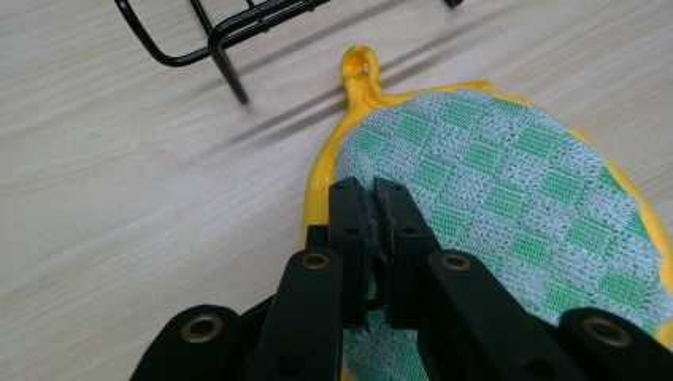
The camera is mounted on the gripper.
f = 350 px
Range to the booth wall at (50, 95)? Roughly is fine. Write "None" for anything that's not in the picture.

None

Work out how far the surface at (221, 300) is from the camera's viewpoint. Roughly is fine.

About 13 centimeters.

